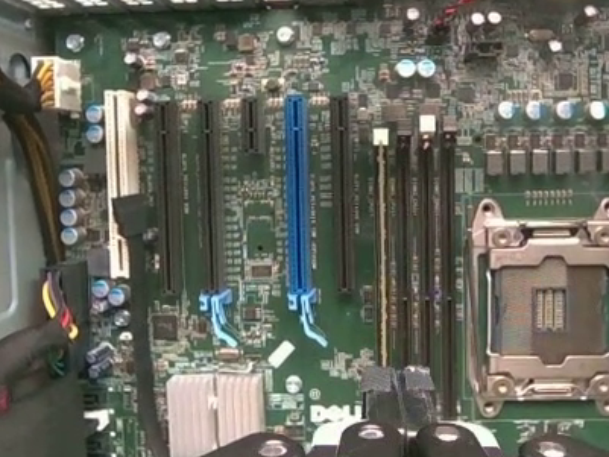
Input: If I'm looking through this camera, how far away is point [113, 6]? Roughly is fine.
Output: 277 millimetres
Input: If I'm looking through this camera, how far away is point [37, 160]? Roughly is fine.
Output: 282 millimetres
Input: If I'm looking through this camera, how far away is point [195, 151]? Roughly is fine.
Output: 290 millimetres
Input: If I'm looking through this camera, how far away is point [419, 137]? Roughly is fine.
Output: 272 millimetres
